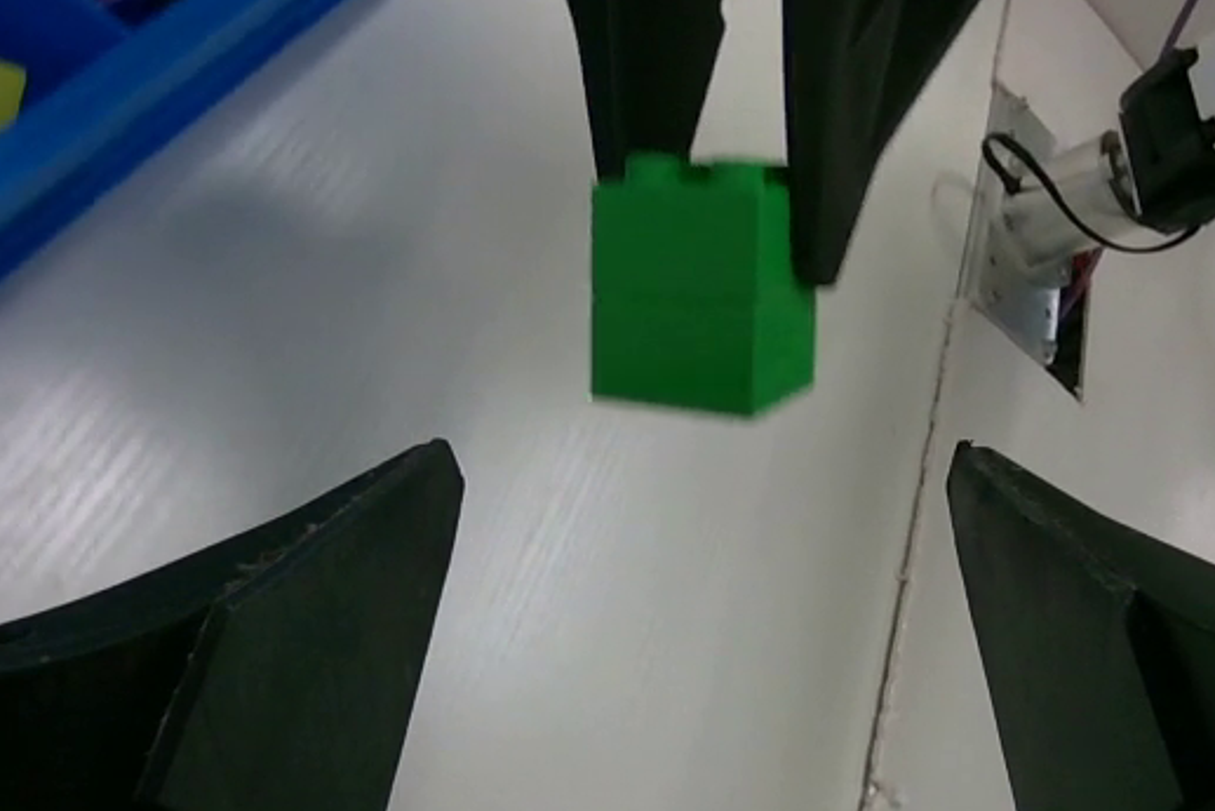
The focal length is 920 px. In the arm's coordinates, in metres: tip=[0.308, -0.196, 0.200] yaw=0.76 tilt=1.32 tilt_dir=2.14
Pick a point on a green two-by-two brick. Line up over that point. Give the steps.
Green two-by-two brick: pixel (703, 318)
Spot straight below the gripper: (359, 604)
Error right in the picture: about -0.002 m
Error up in the picture: about 0.025 m
Picture right, in the arm's axes = (cos(yaw), sin(yaw)) = (cos(0.76), sin(0.76)) = (0.725, 0.689)
Picture up, in the arm's axes = (-sin(yaw), cos(yaw)) = (-0.689, 0.725)
Move = error right * picture right + error up * picture up = -0.002 * (0.725, 0.689) + 0.025 * (-0.689, 0.725) = (-0.019, 0.017) m
Goal = tip + move = (0.308, -0.196) + (-0.019, 0.017) = (0.289, -0.179) m
Length of the move = sqrt((-0.019)^2 + 0.017^2) = 0.025 m
Lined up before moving (within 0.02 m)? 0.025 >= 0.02, so no
